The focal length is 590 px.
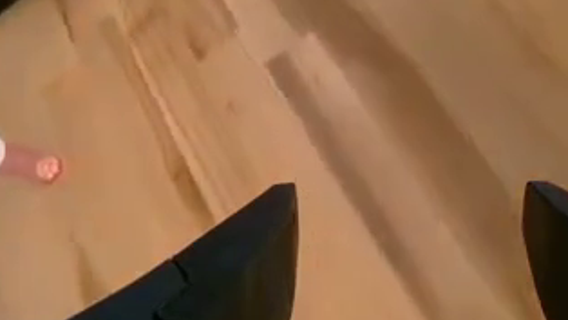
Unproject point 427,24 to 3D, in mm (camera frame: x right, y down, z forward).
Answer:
(99, -93, 386)

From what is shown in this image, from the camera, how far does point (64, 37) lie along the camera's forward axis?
524mm

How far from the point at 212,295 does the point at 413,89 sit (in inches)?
13.09

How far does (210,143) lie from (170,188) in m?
0.044

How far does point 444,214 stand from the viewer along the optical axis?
1.160 ft

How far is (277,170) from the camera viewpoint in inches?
16.11

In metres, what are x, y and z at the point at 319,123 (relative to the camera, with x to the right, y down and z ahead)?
(0.025, -0.025, 0.404)

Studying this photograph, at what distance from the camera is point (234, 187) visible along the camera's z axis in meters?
0.421

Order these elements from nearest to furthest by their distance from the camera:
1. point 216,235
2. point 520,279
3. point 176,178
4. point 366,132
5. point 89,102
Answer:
1. point 216,235
2. point 520,279
3. point 366,132
4. point 176,178
5. point 89,102

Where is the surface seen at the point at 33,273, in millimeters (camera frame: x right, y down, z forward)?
(-185, 84, 476)

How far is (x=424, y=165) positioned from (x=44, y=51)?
1.150 feet

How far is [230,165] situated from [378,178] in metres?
0.110

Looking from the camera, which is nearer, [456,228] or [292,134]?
[456,228]

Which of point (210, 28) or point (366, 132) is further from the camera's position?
point (210, 28)

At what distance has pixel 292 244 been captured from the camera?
99 millimetres

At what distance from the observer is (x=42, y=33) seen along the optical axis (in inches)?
21.05

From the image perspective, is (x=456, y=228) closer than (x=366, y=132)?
Yes

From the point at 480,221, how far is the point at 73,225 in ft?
0.994

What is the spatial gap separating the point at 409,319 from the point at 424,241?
0.046 m

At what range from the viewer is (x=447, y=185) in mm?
356

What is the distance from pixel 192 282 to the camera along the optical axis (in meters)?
0.071

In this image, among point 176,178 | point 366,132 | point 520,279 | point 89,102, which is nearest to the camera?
point 520,279

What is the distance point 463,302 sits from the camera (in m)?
0.338
